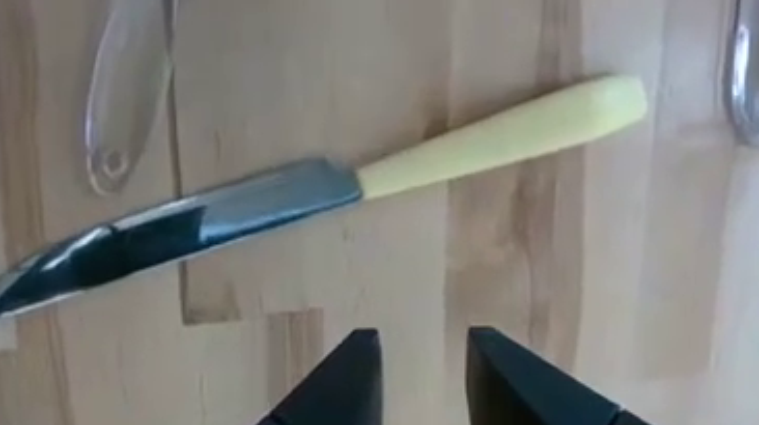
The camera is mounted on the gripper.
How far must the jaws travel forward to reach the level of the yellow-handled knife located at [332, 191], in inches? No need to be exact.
approx. 4in
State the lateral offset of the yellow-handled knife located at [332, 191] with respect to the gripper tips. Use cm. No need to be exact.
2cm left
